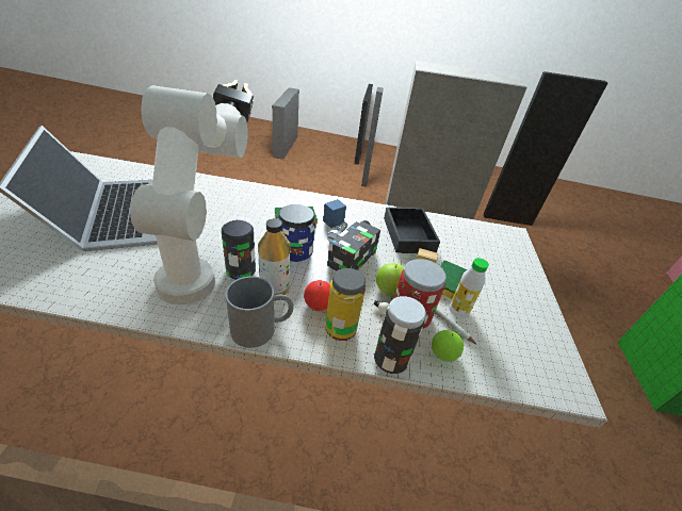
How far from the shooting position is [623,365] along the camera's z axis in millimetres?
1762

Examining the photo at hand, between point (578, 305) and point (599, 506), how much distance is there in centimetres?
106.9

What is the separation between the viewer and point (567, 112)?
2.157 m

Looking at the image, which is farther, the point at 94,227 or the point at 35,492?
the point at 94,227

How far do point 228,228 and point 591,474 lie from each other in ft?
5.099

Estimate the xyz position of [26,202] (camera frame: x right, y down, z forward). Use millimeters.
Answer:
(-632, -106, 743)

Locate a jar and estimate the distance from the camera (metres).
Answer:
(298, 230), 0.829 metres

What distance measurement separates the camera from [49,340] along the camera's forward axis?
1540 mm

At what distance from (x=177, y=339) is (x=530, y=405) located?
65.6 cm

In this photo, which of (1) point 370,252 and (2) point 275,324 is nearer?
(2) point 275,324

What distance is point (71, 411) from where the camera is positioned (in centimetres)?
133.0

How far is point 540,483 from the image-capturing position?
1.312 m

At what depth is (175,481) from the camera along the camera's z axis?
0.293 m

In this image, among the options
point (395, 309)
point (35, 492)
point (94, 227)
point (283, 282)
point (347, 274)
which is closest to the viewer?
point (35, 492)

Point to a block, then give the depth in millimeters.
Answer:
(334,213), 987 millimeters

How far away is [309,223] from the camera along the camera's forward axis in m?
0.835

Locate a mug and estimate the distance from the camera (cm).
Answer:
[257,319], 64.8 cm

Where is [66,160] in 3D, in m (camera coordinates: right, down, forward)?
(-0.697, -0.242, 0.940)

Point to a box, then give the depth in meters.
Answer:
(353, 246), 0.843 meters

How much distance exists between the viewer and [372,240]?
0.886m

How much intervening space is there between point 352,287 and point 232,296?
0.225m
